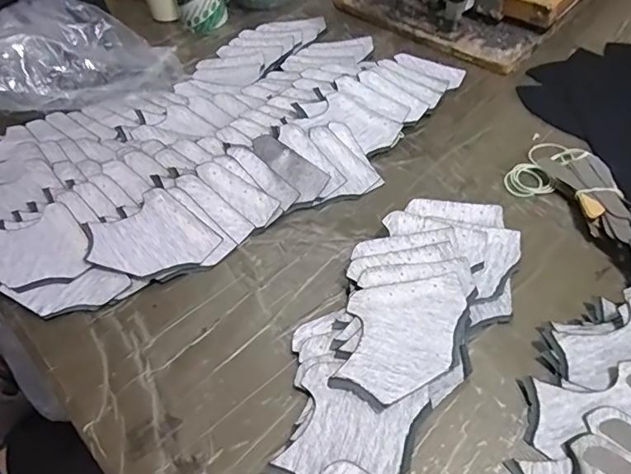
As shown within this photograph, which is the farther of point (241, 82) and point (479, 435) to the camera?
point (241, 82)

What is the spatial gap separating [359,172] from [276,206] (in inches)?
4.30

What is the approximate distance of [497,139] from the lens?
1.960 feet

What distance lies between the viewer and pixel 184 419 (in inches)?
15.66

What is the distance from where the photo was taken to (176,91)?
68.3cm

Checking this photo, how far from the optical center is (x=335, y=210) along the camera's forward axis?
540 mm

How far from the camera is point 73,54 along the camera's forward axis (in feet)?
2.047

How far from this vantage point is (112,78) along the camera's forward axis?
63.2 cm

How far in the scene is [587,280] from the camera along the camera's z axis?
45.6cm

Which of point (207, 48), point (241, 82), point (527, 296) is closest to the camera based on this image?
point (527, 296)

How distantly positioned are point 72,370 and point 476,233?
41.2 cm

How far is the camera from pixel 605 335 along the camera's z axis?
393 mm

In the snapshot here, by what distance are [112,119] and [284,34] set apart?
1.005ft

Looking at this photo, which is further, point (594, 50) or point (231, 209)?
point (594, 50)

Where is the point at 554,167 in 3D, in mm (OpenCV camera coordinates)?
(272, -79, 543)

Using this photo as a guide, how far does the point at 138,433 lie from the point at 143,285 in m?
0.149

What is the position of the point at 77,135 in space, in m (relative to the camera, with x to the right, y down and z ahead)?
(-0.313, -0.133, 0.630)

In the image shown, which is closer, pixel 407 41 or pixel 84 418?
pixel 84 418

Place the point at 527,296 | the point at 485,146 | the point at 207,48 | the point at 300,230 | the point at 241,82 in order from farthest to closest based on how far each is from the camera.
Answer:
the point at 207,48, the point at 241,82, the point at 485,146, the point at 300,230, the point at 527,296

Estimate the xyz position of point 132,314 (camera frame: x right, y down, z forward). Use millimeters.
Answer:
(-179, 75, 466)

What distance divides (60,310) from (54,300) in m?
0.014

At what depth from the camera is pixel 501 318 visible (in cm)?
43.6

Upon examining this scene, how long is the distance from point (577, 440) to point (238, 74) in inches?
24.19
